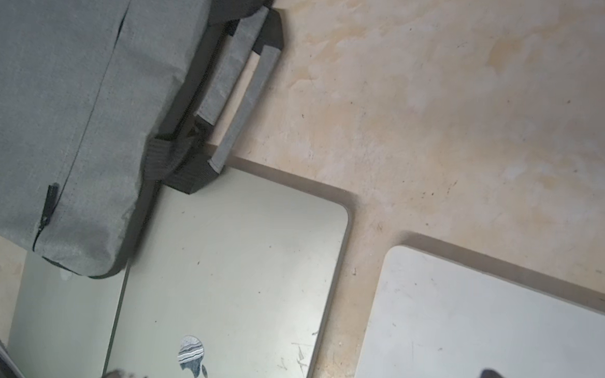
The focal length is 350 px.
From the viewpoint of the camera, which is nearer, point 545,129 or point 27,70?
point 545,129

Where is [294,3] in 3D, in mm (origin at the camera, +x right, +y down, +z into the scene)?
(-7, -141, 278)

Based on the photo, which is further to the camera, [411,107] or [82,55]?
[82,55]

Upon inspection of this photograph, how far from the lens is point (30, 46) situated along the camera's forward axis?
33.2cm

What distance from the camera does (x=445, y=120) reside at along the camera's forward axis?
0.218m

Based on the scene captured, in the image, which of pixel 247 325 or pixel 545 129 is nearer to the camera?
pixel 545 129

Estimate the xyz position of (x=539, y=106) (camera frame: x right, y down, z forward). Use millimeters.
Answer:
(133, -44, 194)

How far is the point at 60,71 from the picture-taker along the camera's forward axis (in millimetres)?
328

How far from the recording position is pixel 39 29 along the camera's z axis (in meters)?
0.329

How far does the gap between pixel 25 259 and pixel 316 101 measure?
1.530ft

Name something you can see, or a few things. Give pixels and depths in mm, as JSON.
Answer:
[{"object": "silver laptop", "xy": [241, 280], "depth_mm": 279}, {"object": "Apple logo", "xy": [191, 354], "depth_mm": 300}]

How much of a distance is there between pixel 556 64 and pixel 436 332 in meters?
0.156

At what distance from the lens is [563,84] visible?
18.9 centimetres

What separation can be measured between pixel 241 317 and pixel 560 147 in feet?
0.777

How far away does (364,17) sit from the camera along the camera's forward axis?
0.819ft

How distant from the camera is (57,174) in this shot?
1.095 feet

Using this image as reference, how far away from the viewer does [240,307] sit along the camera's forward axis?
27.9 centimetres

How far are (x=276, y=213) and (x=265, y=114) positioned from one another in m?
0.078
